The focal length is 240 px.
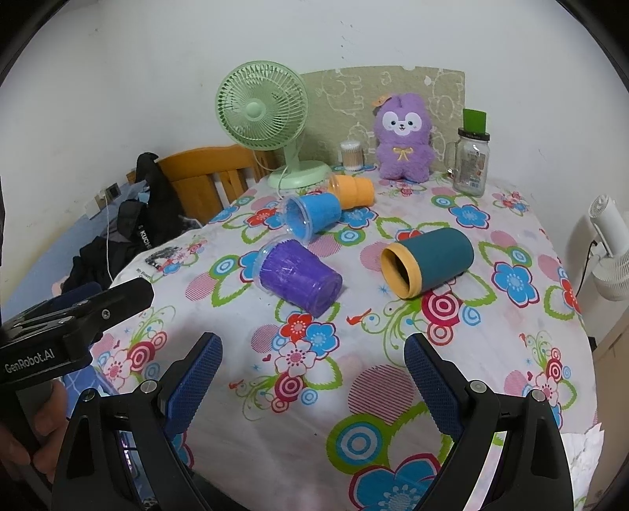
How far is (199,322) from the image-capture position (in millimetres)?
292

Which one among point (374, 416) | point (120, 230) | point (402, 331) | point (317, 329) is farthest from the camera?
point (120, 230)

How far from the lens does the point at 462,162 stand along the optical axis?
0.397m

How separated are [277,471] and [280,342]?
0.138 metres

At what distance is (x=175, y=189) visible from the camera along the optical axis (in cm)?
93.4

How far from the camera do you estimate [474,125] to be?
1.095 ft

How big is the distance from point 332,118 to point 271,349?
60.3 cm

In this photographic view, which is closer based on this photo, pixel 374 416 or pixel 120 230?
pixel 374 416

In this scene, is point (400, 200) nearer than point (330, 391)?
No

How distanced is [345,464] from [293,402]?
0.248 ft

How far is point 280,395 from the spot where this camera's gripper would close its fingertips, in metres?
0.116

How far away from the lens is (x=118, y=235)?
2.814 ft

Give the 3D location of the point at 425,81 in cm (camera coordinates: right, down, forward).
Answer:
(27.3, -45.6, 40.6)

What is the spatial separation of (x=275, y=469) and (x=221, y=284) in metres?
0.262

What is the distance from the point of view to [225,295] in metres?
0.323

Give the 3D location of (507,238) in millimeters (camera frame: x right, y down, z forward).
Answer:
(328, -52, 309)

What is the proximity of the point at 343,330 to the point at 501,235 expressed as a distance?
32.0 cm

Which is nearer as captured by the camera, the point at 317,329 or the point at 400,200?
the point at 317,329

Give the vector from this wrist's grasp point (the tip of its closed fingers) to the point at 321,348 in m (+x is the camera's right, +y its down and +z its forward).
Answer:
(0.008, 0.044, 0.109)

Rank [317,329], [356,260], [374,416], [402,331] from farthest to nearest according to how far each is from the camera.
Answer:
[356,260] > [317,329] > [402,331] > [374,416]

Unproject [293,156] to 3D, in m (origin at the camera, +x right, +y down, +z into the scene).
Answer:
(-0.049, -0.292, 0.578)

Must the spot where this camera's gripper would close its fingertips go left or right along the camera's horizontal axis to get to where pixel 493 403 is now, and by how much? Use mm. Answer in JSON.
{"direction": "right", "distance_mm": 61}

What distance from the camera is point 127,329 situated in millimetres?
295

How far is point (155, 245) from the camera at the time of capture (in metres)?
0.871

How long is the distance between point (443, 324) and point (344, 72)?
2.020 ft

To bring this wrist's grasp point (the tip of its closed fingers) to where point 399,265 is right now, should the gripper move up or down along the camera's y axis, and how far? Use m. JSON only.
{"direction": "up", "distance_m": 0.040}

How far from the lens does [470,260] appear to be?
25.2cm
